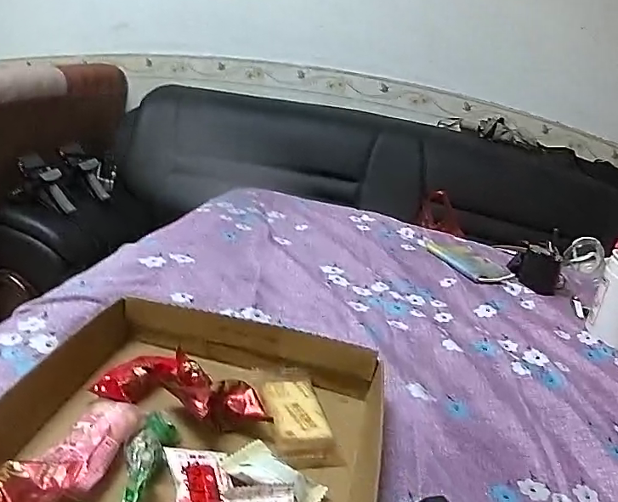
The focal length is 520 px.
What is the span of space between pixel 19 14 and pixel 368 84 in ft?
4.976

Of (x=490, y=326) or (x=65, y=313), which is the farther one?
(x=490, y=326)

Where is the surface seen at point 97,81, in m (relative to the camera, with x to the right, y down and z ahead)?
(-0.714, -0.632, 1.699)

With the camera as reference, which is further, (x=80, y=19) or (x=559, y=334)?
(x=80, y=19)

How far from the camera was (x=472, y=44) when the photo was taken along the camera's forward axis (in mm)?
1700

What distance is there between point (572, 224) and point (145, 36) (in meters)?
1.670

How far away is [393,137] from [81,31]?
51.80 inches

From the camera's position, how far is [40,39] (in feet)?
6.329

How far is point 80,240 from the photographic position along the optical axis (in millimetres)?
1321

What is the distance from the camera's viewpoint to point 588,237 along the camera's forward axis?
1.576 m

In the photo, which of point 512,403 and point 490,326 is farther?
point 490,326

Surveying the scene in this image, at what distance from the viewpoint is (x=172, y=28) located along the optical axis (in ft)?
6.074

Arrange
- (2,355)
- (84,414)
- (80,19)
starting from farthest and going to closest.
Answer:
(80,19) → (2,355) → (84,414)

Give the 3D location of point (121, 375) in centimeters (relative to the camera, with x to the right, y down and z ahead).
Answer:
(-12.0, 8.0, 31.5)

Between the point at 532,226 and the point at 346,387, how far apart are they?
1.423 metres

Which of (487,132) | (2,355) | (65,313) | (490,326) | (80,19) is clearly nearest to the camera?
(2,355)

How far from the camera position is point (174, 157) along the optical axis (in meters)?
1.699

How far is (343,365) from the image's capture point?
1.234ft

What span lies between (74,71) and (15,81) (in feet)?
1.063

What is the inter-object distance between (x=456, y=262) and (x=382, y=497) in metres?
0.463

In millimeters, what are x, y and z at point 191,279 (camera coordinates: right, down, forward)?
(-116, 27, 511)

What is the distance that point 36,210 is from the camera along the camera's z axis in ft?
4.246

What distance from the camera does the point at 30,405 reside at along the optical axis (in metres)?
0.271
